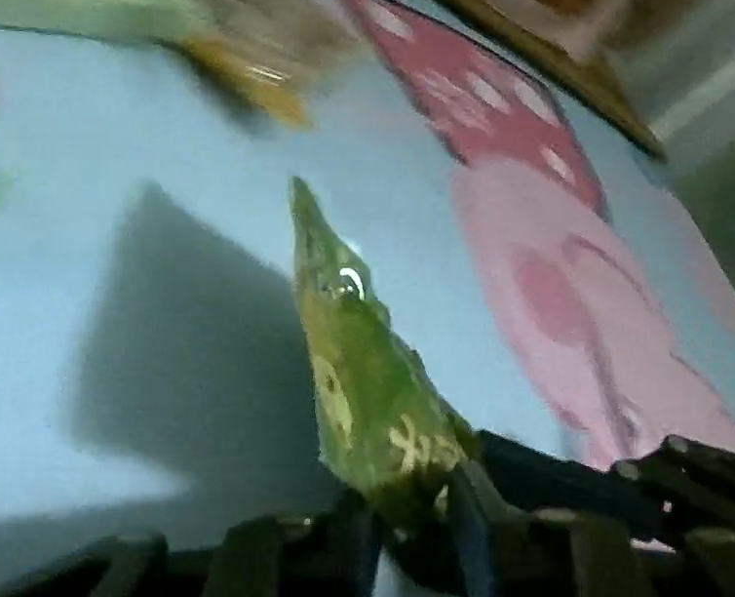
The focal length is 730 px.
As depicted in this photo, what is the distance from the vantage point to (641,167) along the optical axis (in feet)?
1.81

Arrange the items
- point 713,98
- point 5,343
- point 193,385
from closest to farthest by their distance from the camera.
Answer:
1. point 5,343
2. point 193,385
3. point 713,98

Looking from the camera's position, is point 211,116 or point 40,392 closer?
point 40,392

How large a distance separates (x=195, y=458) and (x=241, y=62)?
0.393 ft

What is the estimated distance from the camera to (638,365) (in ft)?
1.02

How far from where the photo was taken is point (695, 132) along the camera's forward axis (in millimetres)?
689

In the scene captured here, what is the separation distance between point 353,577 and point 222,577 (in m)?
0.02

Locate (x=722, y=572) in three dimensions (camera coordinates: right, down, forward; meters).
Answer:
(0.044, 0.034, 0.079)

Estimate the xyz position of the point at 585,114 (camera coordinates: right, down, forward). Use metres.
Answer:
(0.163, -0.140, 0.519)

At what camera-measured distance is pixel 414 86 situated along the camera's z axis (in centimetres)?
32.0

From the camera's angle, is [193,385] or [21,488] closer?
[21,488]

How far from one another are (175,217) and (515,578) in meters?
0.12

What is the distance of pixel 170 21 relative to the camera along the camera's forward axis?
0.19 meters

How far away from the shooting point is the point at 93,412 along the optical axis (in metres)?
0.13

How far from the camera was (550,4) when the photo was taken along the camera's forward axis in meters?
0.51

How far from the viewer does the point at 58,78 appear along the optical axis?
0.17 m

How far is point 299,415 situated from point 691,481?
0.11 metres

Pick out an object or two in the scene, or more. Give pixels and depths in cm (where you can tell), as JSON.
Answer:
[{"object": "brown packet", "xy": [264, 36], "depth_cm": 21.7}, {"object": "green snack bag", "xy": [371, 387]}]
